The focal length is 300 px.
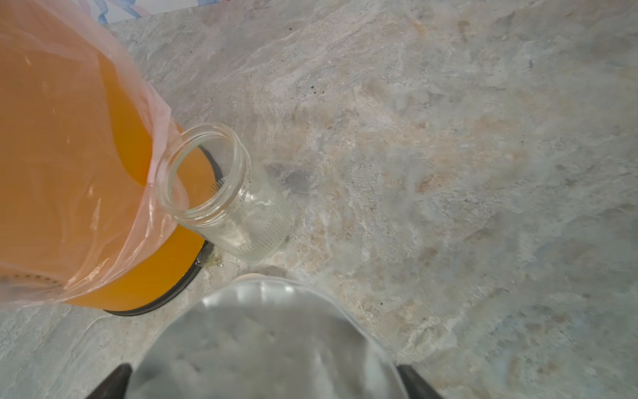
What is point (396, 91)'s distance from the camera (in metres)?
0.350

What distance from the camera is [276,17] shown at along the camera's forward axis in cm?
45.3

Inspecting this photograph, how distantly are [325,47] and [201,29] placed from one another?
243 mm

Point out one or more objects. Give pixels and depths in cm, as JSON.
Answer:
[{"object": "worktop", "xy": [508, 130], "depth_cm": 30.5}]

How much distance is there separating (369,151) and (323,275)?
13.1cm

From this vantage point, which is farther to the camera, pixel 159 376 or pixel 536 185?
pixel 536 185

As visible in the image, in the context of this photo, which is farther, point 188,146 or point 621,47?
point 621,47

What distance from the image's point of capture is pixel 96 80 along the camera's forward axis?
18.5 centimetres

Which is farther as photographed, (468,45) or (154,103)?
(468,45)

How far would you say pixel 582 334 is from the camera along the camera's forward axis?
235mm

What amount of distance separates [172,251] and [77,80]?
15.6cm

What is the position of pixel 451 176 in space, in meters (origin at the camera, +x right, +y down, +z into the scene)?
(0.119, -0.019, 0.299)

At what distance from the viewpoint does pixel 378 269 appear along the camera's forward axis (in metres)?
0.279

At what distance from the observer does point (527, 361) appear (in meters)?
0.233

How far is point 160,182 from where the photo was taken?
0.220 meters

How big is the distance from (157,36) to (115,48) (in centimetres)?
40.2

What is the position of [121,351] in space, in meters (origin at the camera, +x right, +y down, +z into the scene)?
(-0.226, 0.163, 0.303)

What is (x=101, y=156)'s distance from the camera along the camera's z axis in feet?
0.615
